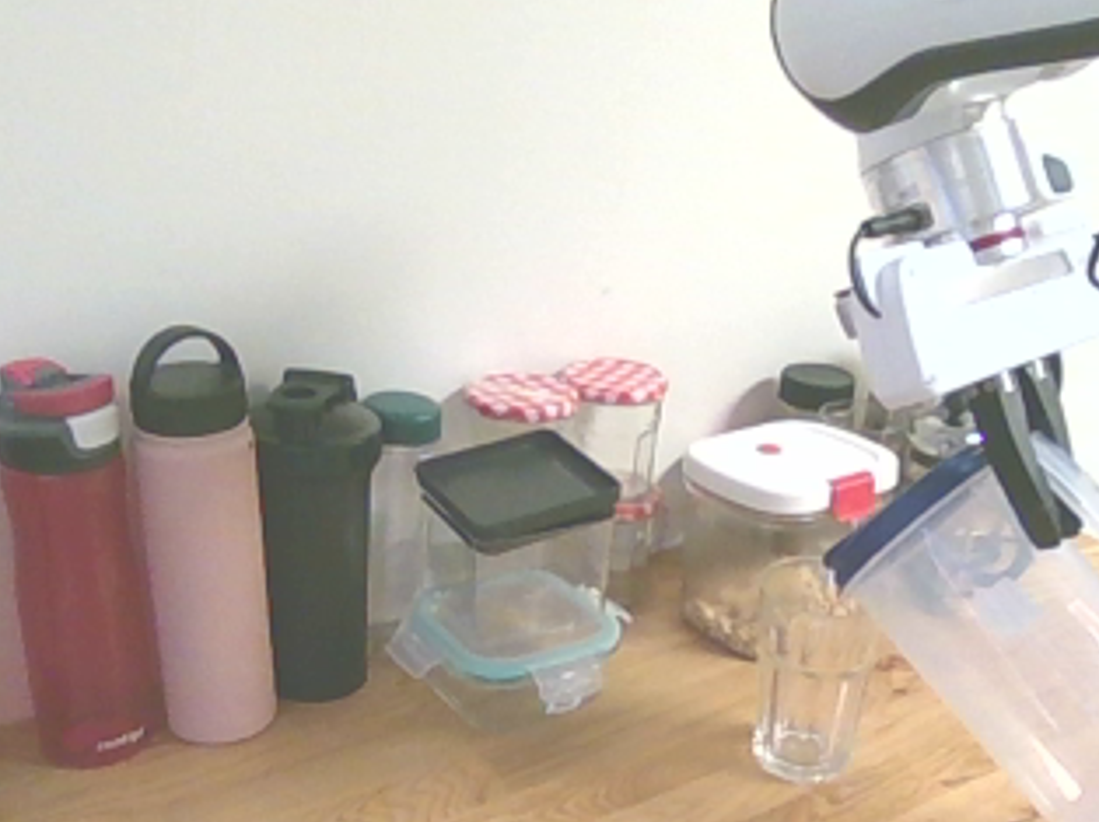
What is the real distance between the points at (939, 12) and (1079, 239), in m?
0.263
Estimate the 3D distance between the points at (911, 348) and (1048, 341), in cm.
11.9
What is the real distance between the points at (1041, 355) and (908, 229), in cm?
11.3
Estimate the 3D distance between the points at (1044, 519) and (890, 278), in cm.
16.8
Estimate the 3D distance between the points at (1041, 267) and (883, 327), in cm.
13.8
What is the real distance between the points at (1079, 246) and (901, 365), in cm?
18.0
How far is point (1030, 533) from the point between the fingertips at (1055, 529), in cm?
1.4
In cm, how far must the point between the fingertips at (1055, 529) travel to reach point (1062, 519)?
1.5
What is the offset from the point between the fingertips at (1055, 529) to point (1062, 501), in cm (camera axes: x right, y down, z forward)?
0.3, -1.5, -0.4
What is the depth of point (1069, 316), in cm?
76.7
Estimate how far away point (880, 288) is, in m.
0.682
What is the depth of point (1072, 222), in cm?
76.8
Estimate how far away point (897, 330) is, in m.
0.677
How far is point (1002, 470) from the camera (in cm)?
75.1
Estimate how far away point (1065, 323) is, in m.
0.764
